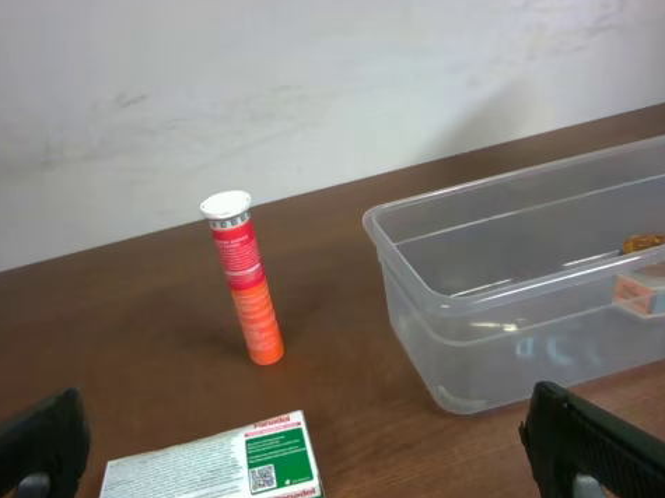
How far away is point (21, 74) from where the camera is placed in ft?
1.628

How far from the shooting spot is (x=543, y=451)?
0.091m

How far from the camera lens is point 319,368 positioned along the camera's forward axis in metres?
0.347

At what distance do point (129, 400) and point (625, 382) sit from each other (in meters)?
0.349

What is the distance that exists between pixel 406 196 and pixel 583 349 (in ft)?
1.105

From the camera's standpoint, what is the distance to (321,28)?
563 millimetres

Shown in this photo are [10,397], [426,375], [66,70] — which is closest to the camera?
[426,375]

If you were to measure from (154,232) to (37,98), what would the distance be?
210 mm

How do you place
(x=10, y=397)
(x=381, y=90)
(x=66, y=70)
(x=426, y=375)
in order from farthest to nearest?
(x=381, y=90)
(x=66, y=70)
(x=10, y=397)
(x=426, y=375)

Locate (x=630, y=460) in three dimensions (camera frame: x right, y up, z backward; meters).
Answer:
(0.043, -0.031, -0.068)

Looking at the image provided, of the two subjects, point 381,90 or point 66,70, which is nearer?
point 66,70

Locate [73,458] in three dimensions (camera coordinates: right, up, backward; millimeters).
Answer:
(-52, -42, -87)

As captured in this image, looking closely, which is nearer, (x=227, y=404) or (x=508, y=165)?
(x=227, y=404)

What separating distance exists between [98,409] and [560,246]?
1.323ft

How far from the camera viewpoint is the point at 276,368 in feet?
1.159

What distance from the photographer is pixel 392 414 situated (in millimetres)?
301

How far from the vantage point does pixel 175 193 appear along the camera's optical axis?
60.3 cm

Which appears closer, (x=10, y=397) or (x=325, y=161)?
(x=10, y=397)

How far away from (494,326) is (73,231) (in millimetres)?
553

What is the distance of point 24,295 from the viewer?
1.681 ft

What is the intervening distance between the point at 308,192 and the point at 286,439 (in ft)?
1.423

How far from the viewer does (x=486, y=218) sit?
369mm

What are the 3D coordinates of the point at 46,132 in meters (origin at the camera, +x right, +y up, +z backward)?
(-0.345, 0.141, -0.528)
